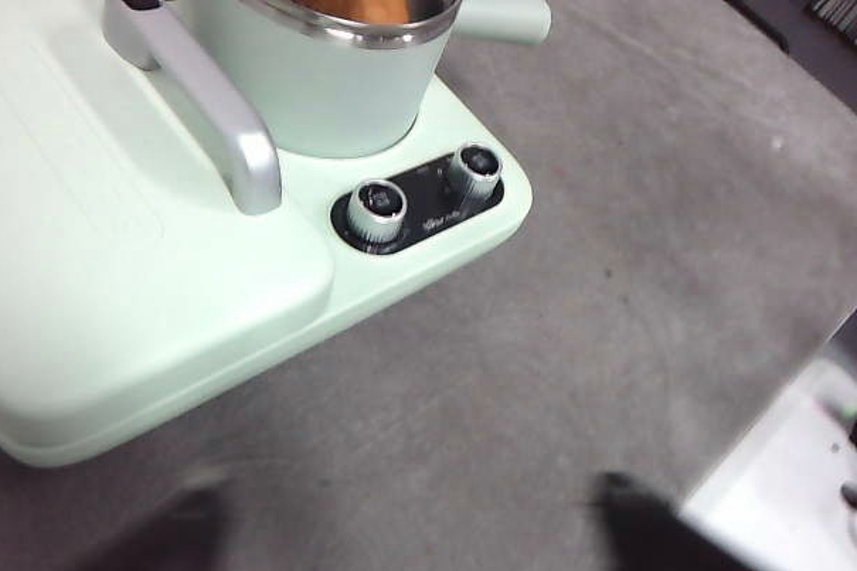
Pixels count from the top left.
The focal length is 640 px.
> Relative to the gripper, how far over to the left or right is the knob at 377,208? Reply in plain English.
It's 2.2 centimetres left.
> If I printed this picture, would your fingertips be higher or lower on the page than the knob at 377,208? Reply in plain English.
In the picture, the fingertips appear lower than the knob at 377,208.
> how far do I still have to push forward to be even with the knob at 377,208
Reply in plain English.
About 26.7 centimetres, forward only.
